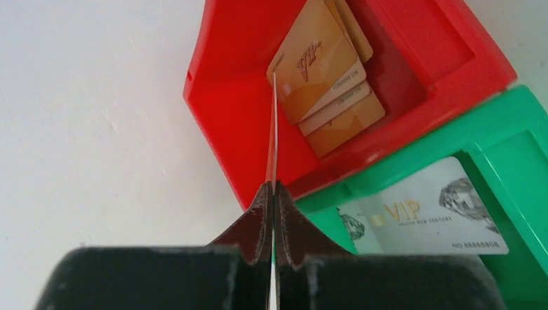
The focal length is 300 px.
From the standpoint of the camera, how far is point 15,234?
9.26 inches

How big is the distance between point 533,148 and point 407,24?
0.067 metres

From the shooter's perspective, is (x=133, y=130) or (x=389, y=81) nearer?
(x=389, y=81)

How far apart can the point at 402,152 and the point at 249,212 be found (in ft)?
0.211

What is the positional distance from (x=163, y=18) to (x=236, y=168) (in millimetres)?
172

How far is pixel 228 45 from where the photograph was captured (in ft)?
0.675

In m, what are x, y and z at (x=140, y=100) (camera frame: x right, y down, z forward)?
(-0.126, -0.051, 0.285)

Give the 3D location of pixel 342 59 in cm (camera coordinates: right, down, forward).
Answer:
(4.4, -6.0, 19.1)

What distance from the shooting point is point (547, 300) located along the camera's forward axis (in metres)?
0.147

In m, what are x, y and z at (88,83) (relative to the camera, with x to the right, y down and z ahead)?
(-0.160, -0.062, 0.260)

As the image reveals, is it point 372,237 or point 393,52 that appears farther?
point 372,237

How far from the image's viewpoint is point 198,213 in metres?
0.321

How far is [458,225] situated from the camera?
159mm

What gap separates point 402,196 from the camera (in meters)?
0.184

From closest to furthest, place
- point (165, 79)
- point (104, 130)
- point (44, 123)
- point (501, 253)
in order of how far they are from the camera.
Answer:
point (501, 253)
point (44, 123)
point (104, 130)
point (165, 79)

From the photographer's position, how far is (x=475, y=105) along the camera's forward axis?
112 millimetres

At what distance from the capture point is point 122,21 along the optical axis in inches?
10.81

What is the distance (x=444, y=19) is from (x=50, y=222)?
0.303m

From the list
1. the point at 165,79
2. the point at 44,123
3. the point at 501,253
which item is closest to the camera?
the point at 501,253

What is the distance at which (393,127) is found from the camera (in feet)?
0.388

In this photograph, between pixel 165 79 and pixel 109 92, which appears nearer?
pixel 109 92

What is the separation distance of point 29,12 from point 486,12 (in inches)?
12.14

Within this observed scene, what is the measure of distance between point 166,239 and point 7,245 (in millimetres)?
122
